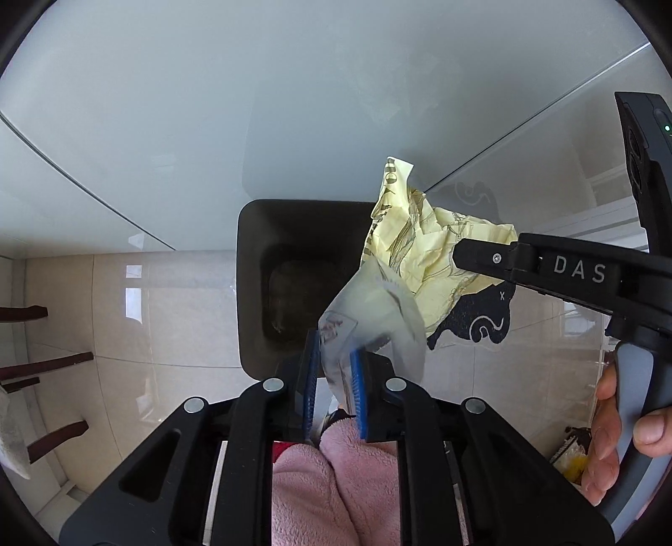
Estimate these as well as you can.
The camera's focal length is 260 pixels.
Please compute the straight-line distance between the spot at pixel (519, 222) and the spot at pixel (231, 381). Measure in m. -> approximately 0.738 m
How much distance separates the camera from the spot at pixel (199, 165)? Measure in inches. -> approximately 7.4 in
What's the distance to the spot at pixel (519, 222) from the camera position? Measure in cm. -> approximately 39.4 cm
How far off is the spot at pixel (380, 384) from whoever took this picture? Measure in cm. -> approximately 7.7 cm
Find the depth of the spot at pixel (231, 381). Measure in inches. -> approximately 22.6 in
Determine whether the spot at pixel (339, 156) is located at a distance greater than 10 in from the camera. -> no
